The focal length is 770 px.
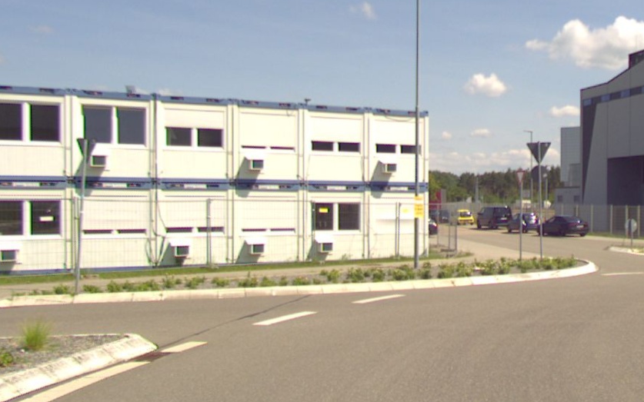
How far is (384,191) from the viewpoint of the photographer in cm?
2856

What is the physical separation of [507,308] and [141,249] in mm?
16756

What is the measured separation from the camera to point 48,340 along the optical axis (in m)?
9.03

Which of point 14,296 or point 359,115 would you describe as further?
point 359,115

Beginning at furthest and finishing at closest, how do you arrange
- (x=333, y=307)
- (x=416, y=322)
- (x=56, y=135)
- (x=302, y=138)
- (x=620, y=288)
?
(x=302, y=138)
(x=56, y=135)
(x=620, y=288)
(x=333, y=307)
(x=416, y=322)

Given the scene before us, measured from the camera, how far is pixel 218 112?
1058 inches

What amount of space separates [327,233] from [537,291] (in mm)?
13569

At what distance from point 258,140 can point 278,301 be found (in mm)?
13484

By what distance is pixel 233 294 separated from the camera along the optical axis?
15172 millimetres

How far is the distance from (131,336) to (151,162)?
1755 centimetres

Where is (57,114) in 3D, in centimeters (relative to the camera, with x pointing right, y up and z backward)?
(-796, 260, -2540)

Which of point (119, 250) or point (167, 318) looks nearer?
point (167, 318)

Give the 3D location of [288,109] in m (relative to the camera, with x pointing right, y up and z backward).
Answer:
(-1.09, 3.10, -27.54)

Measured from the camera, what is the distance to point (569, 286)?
16.2m

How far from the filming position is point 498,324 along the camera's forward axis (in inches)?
391

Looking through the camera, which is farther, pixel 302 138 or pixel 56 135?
pixel 302 138

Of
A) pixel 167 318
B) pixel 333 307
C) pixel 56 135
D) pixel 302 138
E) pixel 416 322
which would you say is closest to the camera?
pixel 416 322

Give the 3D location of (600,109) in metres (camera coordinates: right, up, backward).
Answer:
(28.27, 9.12, -74.93)

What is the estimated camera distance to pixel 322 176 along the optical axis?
2789 cm

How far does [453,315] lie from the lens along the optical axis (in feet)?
37.0

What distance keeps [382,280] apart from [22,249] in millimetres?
12670

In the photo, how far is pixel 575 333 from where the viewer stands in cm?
887

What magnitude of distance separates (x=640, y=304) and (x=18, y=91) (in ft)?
65.5
